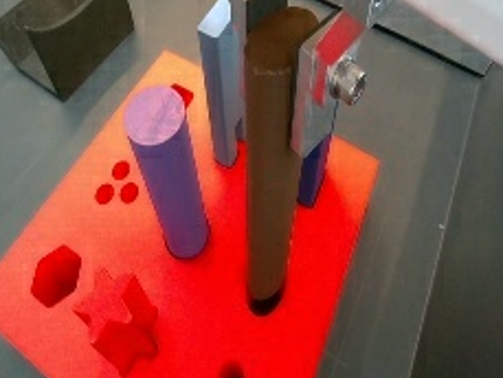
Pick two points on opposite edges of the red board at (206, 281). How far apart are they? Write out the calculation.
Actual size ~ 22.7 cm
Edge pixels: (48, 200), (323, 342)
Size in the image = sqrt((323 - 48)**2 + (342 - 200)**2) = 309 px
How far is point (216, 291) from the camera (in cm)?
24.5
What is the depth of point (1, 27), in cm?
39.6
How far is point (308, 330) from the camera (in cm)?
23.3
